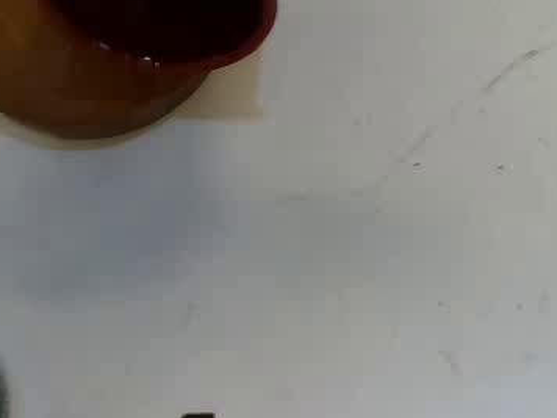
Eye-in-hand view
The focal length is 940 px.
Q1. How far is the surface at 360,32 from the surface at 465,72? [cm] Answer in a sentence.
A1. The surface at 360,32 and the surface at 465,72 sit about 5.4 cm from each other.

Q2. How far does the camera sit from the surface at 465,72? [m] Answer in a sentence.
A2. From the lens, the surface at 465,72 is about 0.452 m away.

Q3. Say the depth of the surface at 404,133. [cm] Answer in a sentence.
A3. Relative to the camera, the surface at 404,133 sits at a depth of 44.4 cm.

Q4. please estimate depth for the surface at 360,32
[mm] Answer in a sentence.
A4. The range from the camera to the surface at 360,32 is 467 mm.

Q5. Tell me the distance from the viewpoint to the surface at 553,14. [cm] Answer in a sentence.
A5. Looking through the camera, the surface at 553,14 is about 45.8 cm away.

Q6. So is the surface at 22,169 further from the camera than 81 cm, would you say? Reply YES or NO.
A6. NO

